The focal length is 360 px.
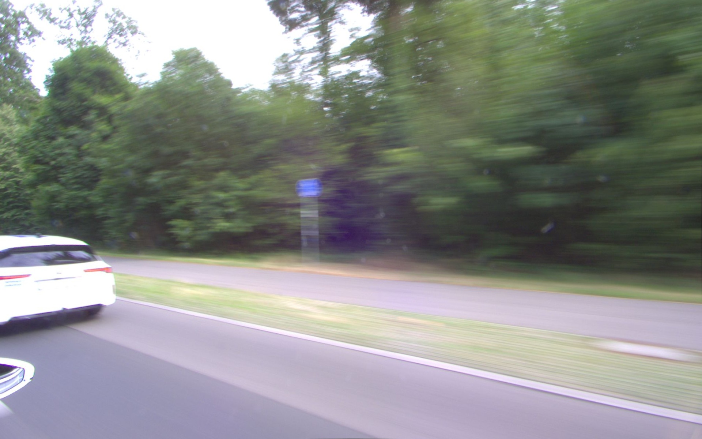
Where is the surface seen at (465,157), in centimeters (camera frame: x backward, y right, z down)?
(-1134, 361, -207)

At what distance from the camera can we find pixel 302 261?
48.9 ft

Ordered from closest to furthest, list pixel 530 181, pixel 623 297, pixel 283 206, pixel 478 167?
pixel 623 297 < pixel 530 181 < pixel 478 167 < pixel 283 206

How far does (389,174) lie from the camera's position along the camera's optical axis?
11.5 meters

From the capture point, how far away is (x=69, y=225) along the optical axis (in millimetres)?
28754

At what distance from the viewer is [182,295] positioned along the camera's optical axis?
8.30m

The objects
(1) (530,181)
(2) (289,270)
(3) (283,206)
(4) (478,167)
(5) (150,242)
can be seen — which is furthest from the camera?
(5) (150,242)

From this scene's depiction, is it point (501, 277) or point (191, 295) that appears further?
point (501, 277)

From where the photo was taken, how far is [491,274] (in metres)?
10.8

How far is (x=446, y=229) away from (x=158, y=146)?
1503 centimetres

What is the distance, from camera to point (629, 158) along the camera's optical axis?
8.06 metres

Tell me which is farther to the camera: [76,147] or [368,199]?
[76,147]

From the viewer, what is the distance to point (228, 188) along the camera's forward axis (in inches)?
687

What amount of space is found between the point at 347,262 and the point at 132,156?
1131 centimetres

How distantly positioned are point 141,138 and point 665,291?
19800 millimetres

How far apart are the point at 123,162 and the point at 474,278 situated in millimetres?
17832

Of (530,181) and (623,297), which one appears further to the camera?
(530,181)

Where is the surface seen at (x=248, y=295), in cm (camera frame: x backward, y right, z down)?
(-817, -235, 150)

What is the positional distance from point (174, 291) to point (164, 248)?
14256 millimetres

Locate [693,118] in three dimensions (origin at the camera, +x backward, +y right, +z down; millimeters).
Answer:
(-8328, 7924, -2399)

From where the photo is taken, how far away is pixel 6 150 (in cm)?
3113

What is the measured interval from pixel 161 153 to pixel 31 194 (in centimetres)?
1885

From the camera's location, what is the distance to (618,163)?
8.10 meters
